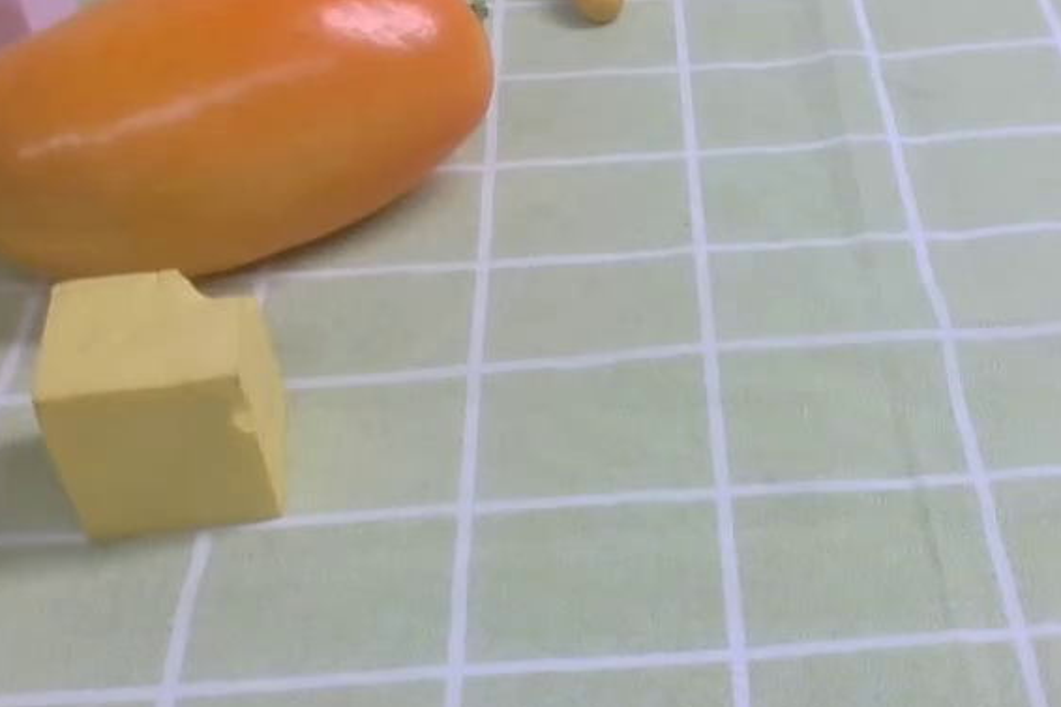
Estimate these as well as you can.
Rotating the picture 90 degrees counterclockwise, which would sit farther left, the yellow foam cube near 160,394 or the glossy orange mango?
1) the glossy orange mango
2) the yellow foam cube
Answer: 1
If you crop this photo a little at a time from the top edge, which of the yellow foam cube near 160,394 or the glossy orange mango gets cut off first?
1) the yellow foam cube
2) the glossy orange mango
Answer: 2
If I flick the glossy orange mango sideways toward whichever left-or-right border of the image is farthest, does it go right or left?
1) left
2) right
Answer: 2
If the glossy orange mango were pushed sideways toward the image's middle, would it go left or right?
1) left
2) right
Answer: 2
